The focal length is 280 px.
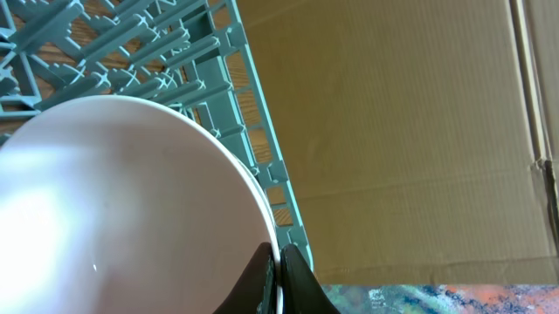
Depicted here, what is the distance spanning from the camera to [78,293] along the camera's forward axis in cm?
12.4

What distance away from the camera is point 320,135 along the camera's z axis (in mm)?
563

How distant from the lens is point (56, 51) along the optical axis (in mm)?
250

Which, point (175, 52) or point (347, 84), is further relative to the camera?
point (347, 84)

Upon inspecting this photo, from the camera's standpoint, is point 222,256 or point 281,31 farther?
point 281,31

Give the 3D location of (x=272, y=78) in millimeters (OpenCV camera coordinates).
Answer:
(-8, -158, 573)

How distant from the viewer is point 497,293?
1.679ft

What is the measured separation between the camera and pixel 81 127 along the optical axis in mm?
111

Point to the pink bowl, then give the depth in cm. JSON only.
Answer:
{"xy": [114, 209], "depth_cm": 13.1}

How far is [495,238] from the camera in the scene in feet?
1.604

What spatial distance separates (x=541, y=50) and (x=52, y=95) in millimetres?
604

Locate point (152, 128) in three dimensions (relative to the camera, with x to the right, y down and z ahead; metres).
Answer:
(-0.050, -0.011, 0.114)

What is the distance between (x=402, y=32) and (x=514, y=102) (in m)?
0.205

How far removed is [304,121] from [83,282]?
483mm

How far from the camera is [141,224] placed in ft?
0.435

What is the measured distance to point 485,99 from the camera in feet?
1.480

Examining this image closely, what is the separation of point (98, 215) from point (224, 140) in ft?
0.895

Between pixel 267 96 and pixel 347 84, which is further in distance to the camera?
pixel 267 96
